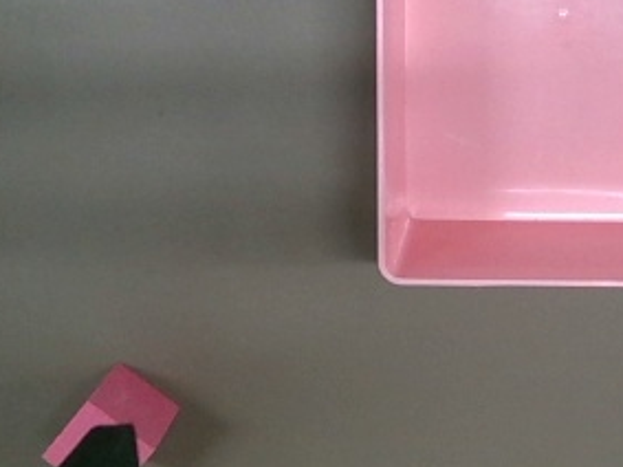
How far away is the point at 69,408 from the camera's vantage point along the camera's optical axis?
733mm

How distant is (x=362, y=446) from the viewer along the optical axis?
70.1 centimetres

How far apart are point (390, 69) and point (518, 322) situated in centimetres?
23.1

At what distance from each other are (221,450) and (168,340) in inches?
3.98

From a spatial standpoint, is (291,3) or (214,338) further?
(214,338)

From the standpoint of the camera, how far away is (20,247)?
692 millimetres

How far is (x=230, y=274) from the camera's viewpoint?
67.1 cm

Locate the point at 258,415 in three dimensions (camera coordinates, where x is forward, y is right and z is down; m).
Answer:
(0.707, -0.038, 0.140)

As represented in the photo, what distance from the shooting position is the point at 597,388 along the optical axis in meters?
0.65

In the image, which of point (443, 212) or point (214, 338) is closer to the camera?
point (443, 212)

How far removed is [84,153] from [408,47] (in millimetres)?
252

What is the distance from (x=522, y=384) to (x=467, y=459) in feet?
0.26

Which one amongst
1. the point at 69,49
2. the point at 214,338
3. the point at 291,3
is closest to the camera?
the point at 291,3

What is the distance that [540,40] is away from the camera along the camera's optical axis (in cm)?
57.1

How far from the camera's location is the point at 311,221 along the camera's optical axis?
64.5 cm

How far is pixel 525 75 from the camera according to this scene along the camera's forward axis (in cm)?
58.1

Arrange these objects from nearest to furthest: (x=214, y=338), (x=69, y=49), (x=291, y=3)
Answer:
(x=291, y=3)
(x=69, y=49)
(x=214, y=338)

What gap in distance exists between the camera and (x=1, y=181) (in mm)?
677

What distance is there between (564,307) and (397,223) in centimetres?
15.3

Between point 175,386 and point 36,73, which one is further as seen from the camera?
point 175,386

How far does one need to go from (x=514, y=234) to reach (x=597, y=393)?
156 mm

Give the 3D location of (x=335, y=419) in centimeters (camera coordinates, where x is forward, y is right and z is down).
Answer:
(69.7, 2.2, 14.4)

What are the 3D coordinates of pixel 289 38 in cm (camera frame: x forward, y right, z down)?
(60.2, -1.5, -13.8)
